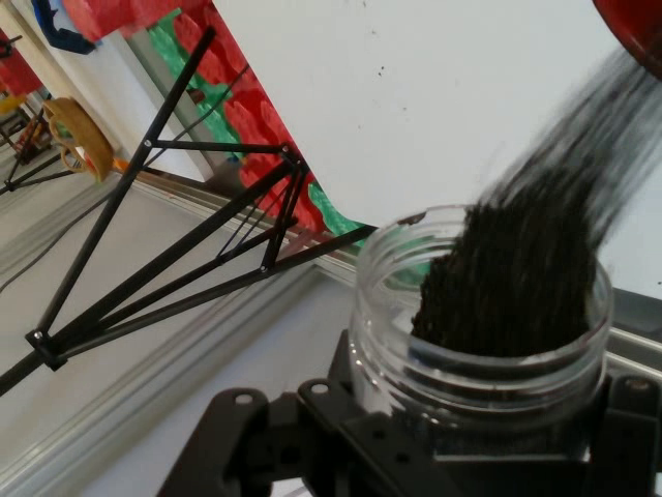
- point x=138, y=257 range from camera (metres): 1.775
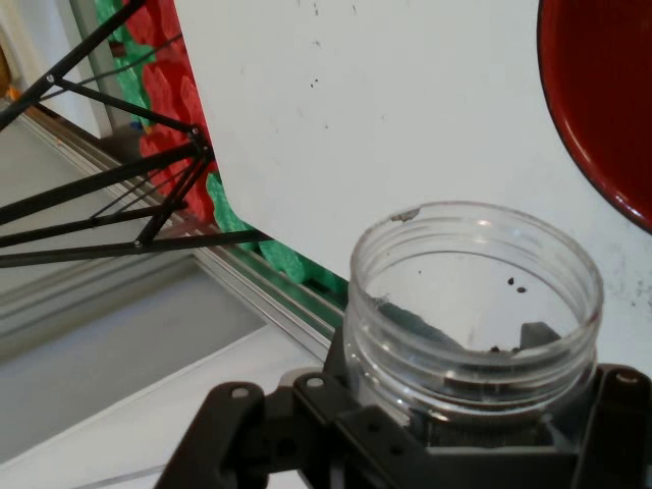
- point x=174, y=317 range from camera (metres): 0.984
